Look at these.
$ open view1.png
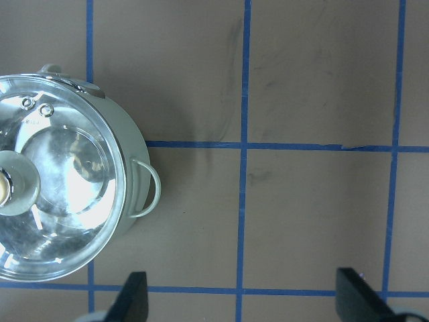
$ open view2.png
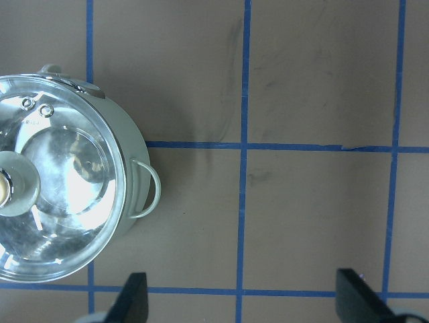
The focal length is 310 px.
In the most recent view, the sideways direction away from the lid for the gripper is right.
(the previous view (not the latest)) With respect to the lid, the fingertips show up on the right side of the frame.
